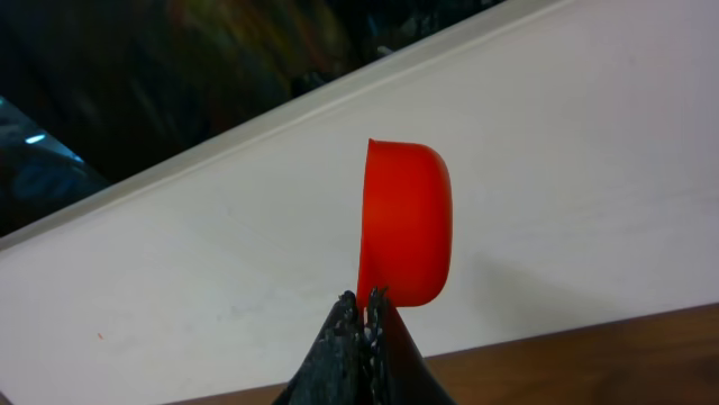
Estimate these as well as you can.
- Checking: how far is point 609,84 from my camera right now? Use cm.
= 34.3
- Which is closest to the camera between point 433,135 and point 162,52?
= point 433,135
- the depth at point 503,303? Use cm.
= 44.8
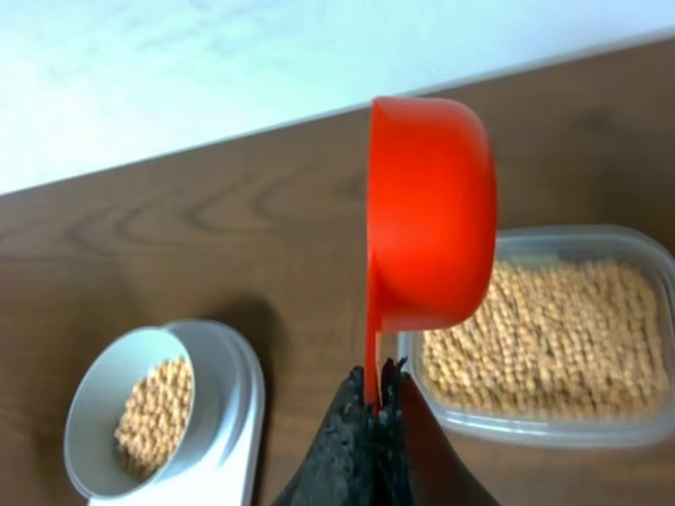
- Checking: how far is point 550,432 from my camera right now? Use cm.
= 23.2
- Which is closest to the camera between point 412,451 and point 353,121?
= point 412,451
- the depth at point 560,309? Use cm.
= 27.9
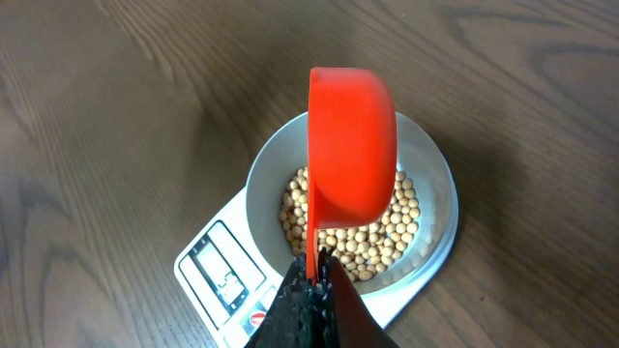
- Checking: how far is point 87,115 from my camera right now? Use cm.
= 40.0
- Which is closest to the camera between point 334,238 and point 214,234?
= point 334,238
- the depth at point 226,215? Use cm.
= 26.5
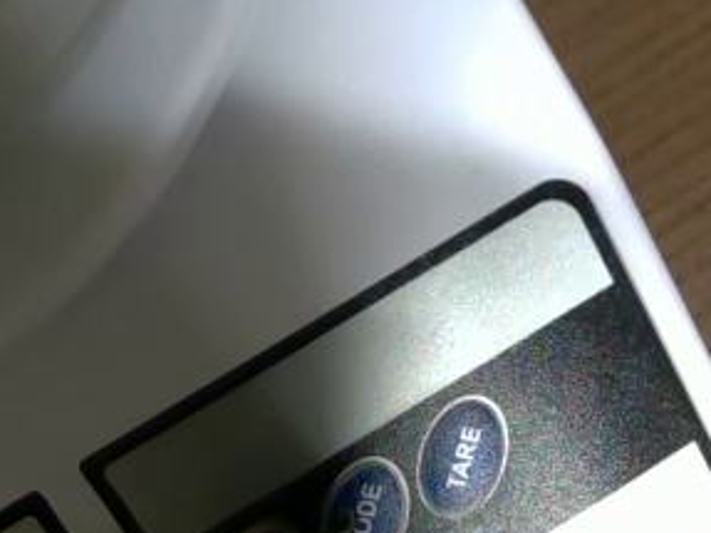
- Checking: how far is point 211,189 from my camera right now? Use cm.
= 9.2
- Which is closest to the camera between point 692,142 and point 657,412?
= point 657,412
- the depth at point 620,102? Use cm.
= 12.2
